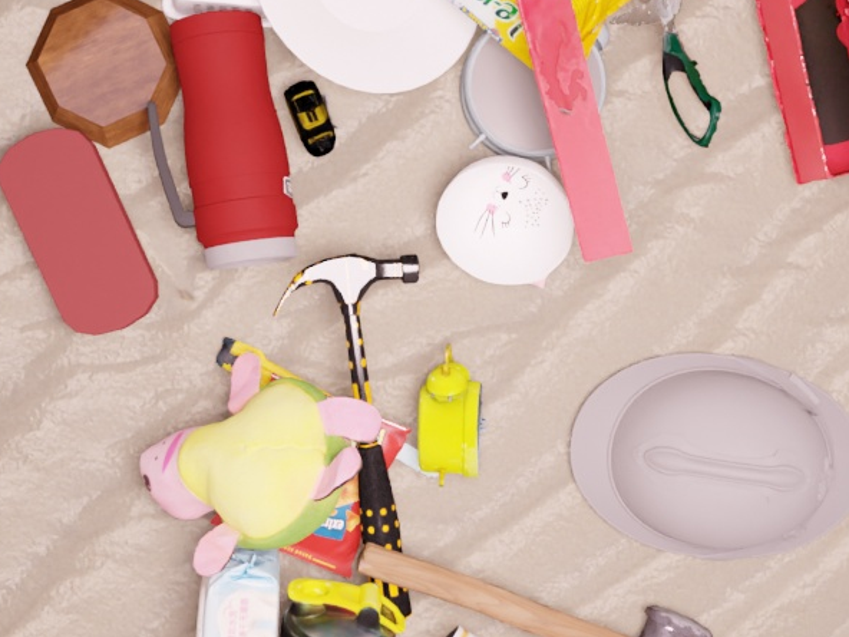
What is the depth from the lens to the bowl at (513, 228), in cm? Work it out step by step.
Edge pixels: (434, 222), (574, 222)
Real span parallel to the image plane: about 11.7 cm
Span in the image = 574 - 434 = 140 px
Focal length: about 1320 px
Distance from the camera = focal length * real span / span in the image = 1320 * 11.7 / 140 = 110.3 cm
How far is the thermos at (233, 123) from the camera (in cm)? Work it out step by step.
Edge pixels: (212, 11), (250, 264)
Real span parallel to the image plane: about 21.1 cm
Span in the image = sqrt((250 - 212)^2 + (264 - 11)^2) = 256 px
Distance from the camera = focal length * real span / span in the image = 1320 * 21.1 / 256 = 108.8 cm
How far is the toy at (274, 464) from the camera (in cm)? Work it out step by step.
Edge pixels: (359, 399), (198, 575)
Real span parallel to the image plane: about 19.1 cm
Span in the image = sqrt((359 - 198)^2 + (575 - 399)^2) = 239 px
Distance from the camera = focal length * real span / span in the image = 1320 * 19.1 / 239 = 105.5 cm
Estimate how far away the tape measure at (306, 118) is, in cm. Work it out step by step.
Edge pixels: (298, 81), (327, 155)
Real span parallel to the image plane: about 6.6 cm
Span in the image = sqrt((327 - 298)^2 + (155 - 81)^2) = 79 px
Distance from the camera = focal length * real span / span in the image = 1320 * 6.6 / 79 = 110.3 cm
